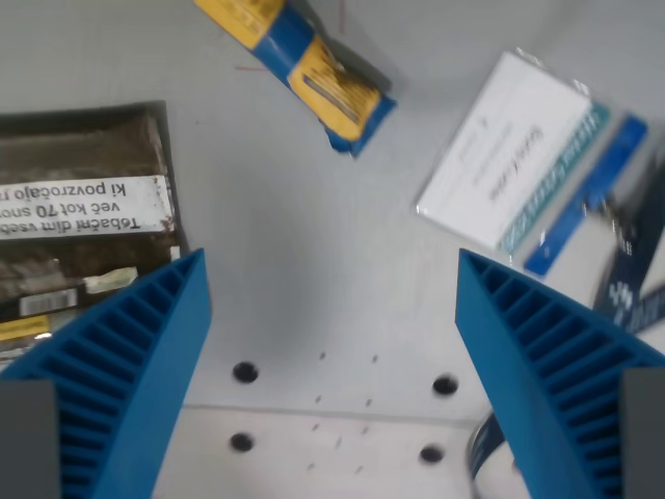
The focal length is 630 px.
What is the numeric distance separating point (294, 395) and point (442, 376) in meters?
0.105

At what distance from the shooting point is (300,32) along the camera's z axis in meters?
0.320

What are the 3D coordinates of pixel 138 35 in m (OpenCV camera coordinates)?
(-0.108, -0.121, 0.347)

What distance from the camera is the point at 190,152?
375mm

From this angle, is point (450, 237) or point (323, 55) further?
point (450, 237)

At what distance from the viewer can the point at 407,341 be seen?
428 millimetres

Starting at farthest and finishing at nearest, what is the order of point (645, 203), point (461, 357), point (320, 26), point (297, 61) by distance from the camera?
point (461, 357), point (645, 203), point (320, 26), point (297, 61)

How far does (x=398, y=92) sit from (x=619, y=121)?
13.0 centimetres

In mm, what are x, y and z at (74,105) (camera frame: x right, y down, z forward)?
(-150, -86, 363)

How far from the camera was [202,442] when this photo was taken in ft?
1.514

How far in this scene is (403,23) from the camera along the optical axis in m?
0.346

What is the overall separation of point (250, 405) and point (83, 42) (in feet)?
0.847

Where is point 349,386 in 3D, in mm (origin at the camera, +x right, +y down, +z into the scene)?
(10, 92, 443)

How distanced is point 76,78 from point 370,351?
24.9 centimetres

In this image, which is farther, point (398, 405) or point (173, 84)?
point (398, 405)

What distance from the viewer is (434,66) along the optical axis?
0.355 m

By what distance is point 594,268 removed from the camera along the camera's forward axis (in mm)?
406

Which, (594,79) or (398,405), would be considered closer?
(594,79)

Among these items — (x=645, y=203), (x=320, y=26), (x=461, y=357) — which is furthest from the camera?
(x=461, y=357)

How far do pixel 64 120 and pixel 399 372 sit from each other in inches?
10.50

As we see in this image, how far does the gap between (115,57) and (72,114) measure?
0.043 metres

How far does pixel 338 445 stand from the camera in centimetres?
46.4

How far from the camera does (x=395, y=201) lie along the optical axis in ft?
1.270
